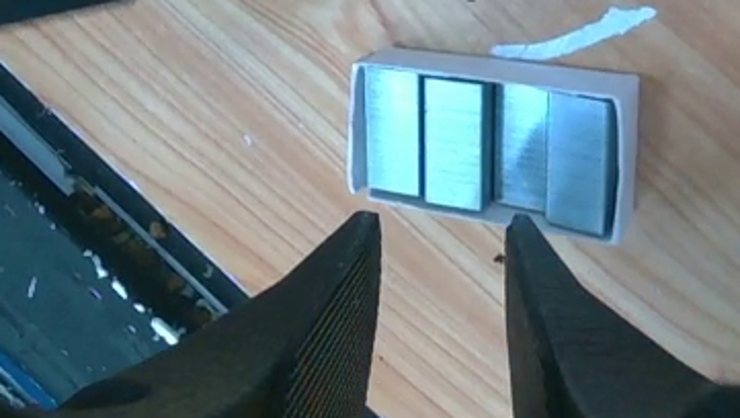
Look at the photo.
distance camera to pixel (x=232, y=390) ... 0.08 m
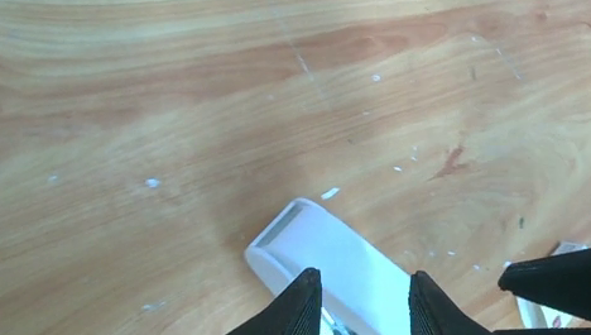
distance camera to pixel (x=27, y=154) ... 0.16 m
